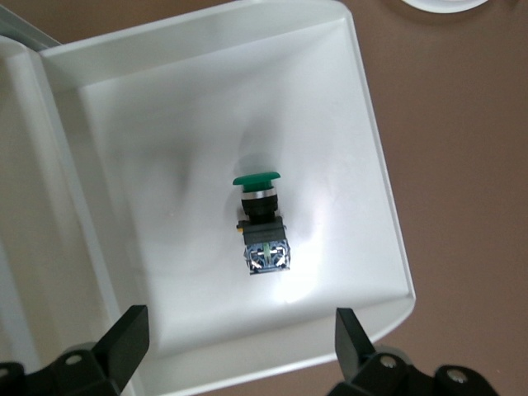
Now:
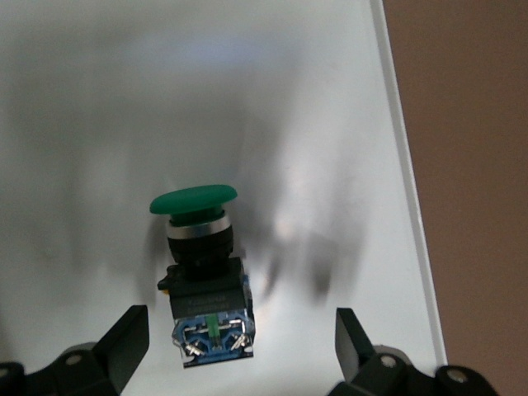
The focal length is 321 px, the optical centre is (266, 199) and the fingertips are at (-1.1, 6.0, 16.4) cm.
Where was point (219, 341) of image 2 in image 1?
[270, 259]
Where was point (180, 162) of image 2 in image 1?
[245, 159]
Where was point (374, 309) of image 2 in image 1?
[365, 251]
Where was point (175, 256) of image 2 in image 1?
[245, 210]
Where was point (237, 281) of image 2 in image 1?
[280, 225]
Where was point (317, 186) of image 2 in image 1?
[328, 173]
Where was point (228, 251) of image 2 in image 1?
[275, 208]
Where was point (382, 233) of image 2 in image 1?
[368, 203]
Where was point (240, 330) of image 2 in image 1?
[282, 253]
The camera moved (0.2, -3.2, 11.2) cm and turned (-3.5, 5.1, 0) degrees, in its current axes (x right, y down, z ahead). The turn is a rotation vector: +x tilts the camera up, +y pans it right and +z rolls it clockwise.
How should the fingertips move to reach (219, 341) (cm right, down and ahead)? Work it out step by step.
Match in image 1: (270, 259)
Lens distortion: small
With the camera's turn undone = (270, 259) rotated by (3.5, -5.1, 0) degrees = (241, 239)
Disparity in y = 239 - 341 = -102 px
Pixels from centre = 239 - 199 = 40 px
Depth = (focal length · move down - pixels from centre · move ahead) / disparity = (321 · (-3.2) - 40 · 11.2) / (-102) = (-1027.2 - 448) / (-102) = -1475.2 / (-102) = 14.5 cm
Right of the camera = (x - centre x) · depth / focal length = (219 - 266) · 14.5 / 321 = -2.1 cm
Down from the camera = (y - centre y) · depth / focal length = (341 - 199) · 14.5 / 321 = 6.4 cm
Offset = (right, down, depth) - fingertips = (-2.1, 6.4, 14.5) - (-1.1, 6.0, 16.4) = (-1.0, 0.4, -1.9) cm
Would the fingertips close on that exact spot? yes
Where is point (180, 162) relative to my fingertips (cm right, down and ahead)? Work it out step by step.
Match in image 1: (245, 159)
Lens distortion: small
With the camera's turn undone = (245, 159) rotated by (3.5, -5.1, 0) degrees = (216, 138)
Disparity in x = 216 - 180 = 36 px
Pixels from centre = 216 - 266 = -50 px
Depth = (focal length · move right - pixels from centre · move ahead) / disparity = (321 · 0.2 - (-50) · 11.2) / 36 = (64.2 - (-560)) / 36 = 624.2 / 36 = 17.3 cm
Right of the camera = (x - centre x) · depth / focal length = (180 - 266) · 17.3 / 321 = -4.6 cm
Down from the camera = (y - centre y) · depth / focal length = (162 - 199) · 17.3 / 321 = -2.0 cm
Offset = (right, down, depth) - fingertips = (-4.6, -2.0, 17.3) - (-1.1, 6.0, 16.4) = (-3.5, -8.0, 0.9) cm
Would the fingertips close on that exact spot? no
